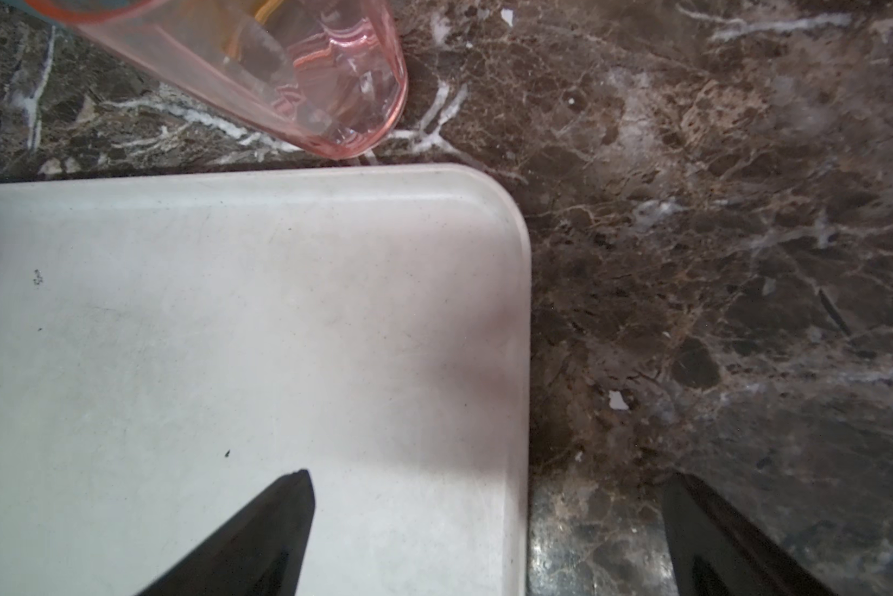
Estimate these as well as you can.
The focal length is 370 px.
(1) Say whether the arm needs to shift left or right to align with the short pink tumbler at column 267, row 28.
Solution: left
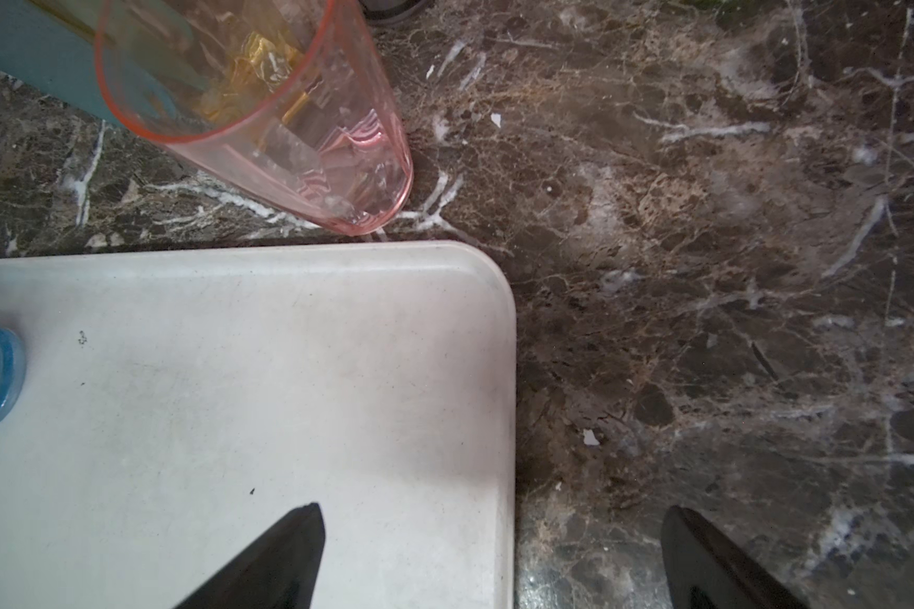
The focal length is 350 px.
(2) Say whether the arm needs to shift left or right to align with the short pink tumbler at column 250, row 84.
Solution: left
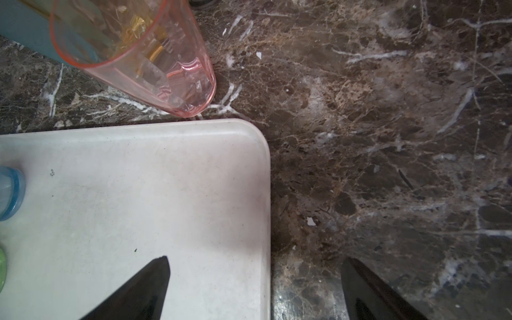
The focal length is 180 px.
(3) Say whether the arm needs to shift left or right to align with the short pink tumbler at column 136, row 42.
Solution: left
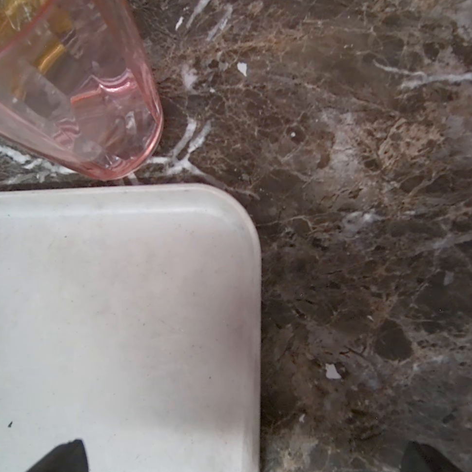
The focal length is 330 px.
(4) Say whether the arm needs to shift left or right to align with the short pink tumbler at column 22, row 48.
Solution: left
